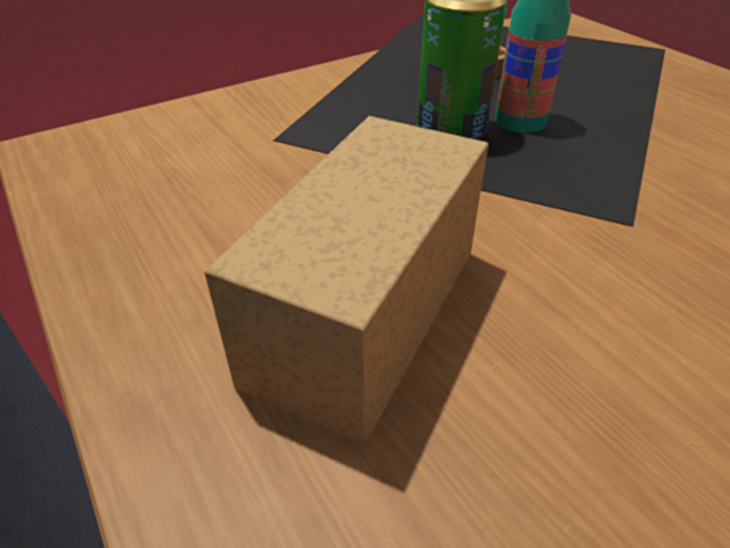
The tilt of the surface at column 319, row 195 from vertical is 90 deg.
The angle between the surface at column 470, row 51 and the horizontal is 90 deg.
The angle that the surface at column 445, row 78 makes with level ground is 90 deg.
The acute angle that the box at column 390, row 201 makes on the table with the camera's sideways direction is 64 deg.
